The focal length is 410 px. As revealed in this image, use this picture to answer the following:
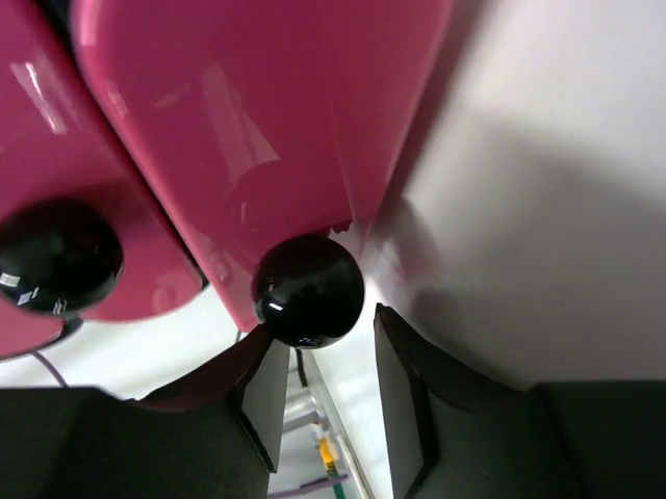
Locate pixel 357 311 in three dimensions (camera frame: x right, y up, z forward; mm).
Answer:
(5, -17, 120)

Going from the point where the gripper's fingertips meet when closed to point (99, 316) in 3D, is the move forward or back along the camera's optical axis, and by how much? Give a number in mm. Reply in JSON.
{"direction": "forward", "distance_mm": 21}

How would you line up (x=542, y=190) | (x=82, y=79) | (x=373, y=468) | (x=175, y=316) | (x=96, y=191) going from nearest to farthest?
(x=542, y=190) < (x=82, y=79) < (x=96, y=191) < (x=373, y=468) < (x=175, y=316)

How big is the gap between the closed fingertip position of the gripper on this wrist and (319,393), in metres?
0.409

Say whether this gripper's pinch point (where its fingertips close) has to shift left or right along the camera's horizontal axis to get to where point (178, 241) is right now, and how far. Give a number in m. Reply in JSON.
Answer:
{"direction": "left", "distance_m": 0.055}

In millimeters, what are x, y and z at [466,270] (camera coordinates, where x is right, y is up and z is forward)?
(28, -4, 90)

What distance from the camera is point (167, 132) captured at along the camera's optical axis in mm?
74

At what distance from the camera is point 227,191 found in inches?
3.64

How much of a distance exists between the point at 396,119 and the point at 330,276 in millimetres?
46

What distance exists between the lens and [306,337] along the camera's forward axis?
0.118 meters

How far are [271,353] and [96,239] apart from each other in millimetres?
55

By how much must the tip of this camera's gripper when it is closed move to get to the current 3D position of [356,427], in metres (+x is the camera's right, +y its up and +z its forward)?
(0.017, -0.132, 0.213)

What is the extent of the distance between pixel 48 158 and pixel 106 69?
0.044 meters

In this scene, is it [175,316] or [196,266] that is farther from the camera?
[175,316]

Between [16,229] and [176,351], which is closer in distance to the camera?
[16,229]

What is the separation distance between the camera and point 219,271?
0.125 metres

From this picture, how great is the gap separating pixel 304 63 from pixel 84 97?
50mm

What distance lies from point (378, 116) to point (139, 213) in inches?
3.13

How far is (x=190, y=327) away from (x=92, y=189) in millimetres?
808

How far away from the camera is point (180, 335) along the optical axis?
85.5cm

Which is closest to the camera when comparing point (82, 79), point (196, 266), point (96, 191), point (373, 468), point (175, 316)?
point (82, 79)

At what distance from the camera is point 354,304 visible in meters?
0.117

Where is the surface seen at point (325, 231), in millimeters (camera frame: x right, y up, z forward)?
(-4, 7, 119)

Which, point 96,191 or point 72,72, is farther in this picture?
point 96,191

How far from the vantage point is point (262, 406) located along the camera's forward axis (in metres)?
0.090

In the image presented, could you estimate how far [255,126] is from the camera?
3.04 inches

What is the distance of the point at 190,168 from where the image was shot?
0.083 m
